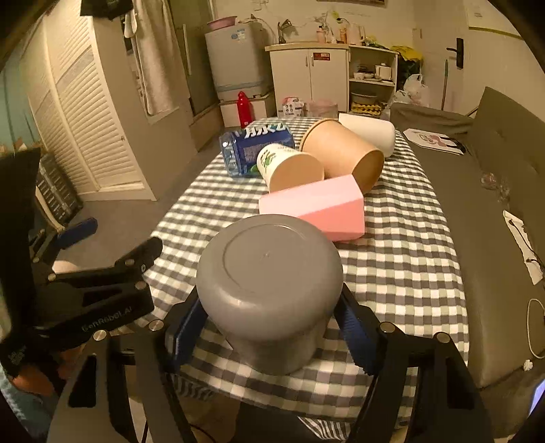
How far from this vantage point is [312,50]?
4.357 feet

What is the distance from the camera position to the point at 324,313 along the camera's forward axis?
0.258 ft

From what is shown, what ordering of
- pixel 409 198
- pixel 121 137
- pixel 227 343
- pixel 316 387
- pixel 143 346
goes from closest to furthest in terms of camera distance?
pixel 143 346 < pixel 316 387 < pixel 227 343 < pixel 409 198 < pixel 121 137

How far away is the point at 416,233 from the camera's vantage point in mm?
206

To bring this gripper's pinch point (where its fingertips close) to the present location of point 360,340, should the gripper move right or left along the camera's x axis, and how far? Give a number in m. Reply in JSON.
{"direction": "right", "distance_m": 0.036}

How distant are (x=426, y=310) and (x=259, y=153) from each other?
288 mm

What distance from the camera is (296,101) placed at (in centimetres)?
167.0

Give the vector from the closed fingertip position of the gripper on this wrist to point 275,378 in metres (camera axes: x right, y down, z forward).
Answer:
(0.001, 0.076, 0.001)

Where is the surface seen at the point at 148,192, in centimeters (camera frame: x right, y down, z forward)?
(-79.6, -23.6, 117.5)

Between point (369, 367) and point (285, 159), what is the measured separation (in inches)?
7.92

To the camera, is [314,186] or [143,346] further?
[314,186]

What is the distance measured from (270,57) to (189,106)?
975 mm

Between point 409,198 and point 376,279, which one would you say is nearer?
point 376,279

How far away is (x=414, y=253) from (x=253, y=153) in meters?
0.246

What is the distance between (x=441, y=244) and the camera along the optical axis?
18.7 centimetres

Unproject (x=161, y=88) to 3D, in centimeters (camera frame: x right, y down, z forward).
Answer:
(-68.6, -86.9, 95.6)

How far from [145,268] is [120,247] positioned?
3.783 feet

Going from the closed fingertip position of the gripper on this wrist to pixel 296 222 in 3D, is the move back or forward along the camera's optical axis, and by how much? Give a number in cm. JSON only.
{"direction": "back", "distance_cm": 2.2}

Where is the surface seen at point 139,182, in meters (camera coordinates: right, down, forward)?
(-0.893, -0.314, 1.183)

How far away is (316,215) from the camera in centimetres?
18.2

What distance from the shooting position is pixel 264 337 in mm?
73

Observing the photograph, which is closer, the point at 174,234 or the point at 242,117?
the point at 174,234

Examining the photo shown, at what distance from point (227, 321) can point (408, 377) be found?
15.6cm

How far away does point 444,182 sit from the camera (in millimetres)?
577

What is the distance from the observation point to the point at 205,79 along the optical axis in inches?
60.00

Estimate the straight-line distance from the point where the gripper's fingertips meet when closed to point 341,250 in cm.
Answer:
10.6

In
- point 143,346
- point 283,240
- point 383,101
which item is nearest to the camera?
point 143,346
